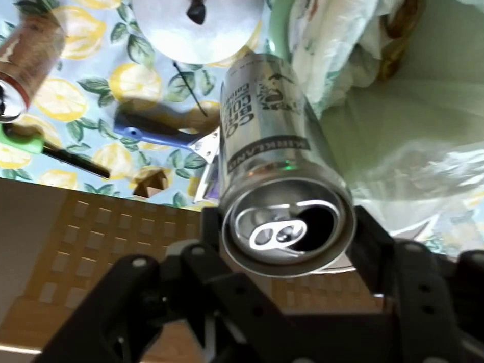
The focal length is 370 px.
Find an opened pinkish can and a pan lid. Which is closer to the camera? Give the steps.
Opened pinkish can: at (23, 60), depth ~ 38.9 cm
Pan lid: at (198, 36), depth ~ 46.5 cm
Comparison: 38.9 < 46.5
Closer to the camera: opened pinkish can
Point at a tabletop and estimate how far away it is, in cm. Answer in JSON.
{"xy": [83, 110], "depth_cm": 56.4}
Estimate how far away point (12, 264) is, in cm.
141.7
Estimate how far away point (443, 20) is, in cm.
38.9
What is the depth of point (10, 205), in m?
1.544
